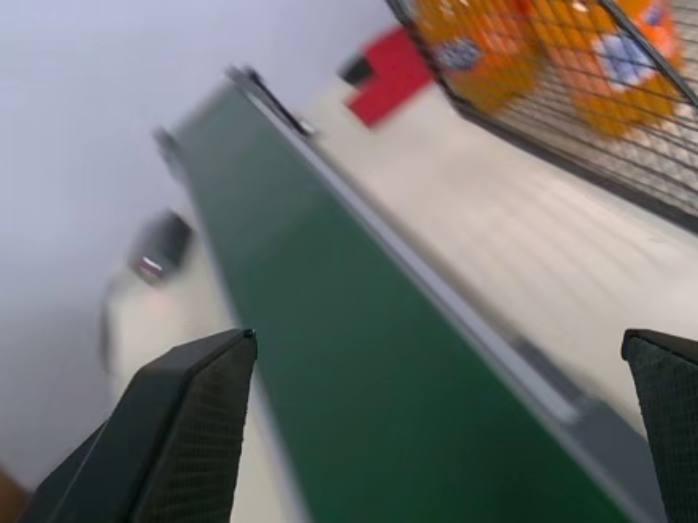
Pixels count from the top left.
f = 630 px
(1) Does pixel column 283, row 159 or pixel column 366, row 64 sit farther from the camera? Tell me briefly.
Solution: Pixel column 366, row 64, it's more distant.
(2) Please report the distance between the lens and pixel column 236, row 344. Tell me briefly.
Solution: Estimated at 99 millimetres.
(3) whats closer to the camera pixel column 630, row 213 or pixel column 681, row 444
Tell me briefly.
Solution: Pixel column 681, row 444 is closer.
